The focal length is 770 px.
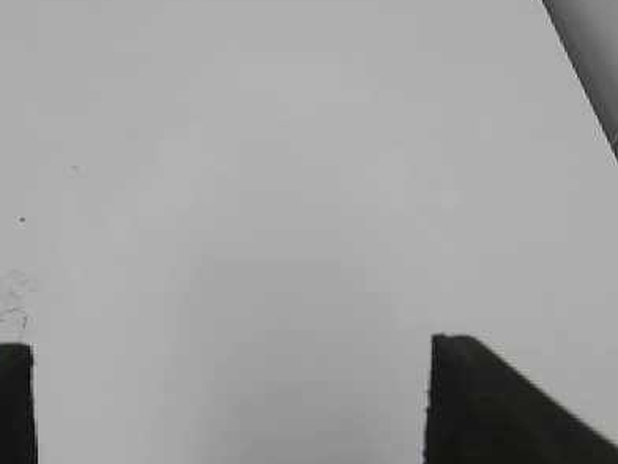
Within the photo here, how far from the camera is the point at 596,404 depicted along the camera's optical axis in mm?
380

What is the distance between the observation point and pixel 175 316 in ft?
1.28

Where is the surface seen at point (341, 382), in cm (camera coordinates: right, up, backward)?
(1.5, -7.3, -37.5)

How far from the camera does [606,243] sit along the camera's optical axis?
436 mm

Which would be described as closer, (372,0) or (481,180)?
(481,180)

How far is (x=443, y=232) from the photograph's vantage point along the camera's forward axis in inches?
17.03

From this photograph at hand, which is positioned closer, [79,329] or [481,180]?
[79,329]

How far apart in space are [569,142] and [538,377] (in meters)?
0.16

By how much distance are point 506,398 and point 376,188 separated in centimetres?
35.1

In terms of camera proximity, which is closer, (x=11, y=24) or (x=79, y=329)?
(x=79, y=329)

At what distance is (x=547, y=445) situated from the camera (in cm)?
8.9

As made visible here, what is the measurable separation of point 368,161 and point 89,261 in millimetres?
171

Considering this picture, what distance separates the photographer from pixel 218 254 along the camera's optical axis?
0.41 meters

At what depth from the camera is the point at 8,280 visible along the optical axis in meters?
0.40

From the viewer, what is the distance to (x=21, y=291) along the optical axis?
0.39 meters

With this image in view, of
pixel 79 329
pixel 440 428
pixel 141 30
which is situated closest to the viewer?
pixel 440 428

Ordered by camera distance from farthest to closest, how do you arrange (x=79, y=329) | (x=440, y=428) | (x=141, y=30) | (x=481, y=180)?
(x=141, y=30) > (x=481, y=180) > (x=79, y=329) > (x=440, y=428)

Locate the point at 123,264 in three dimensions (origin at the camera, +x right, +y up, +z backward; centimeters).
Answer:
(-9.9, -1.7, -40.5)

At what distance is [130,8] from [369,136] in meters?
0.19

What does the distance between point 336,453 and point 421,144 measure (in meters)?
0.20

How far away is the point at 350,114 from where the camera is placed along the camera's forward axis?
481 mm

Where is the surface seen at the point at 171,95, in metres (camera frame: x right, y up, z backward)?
(-0.086, 0.086, -0.480)

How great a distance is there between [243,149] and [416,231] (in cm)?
11.3
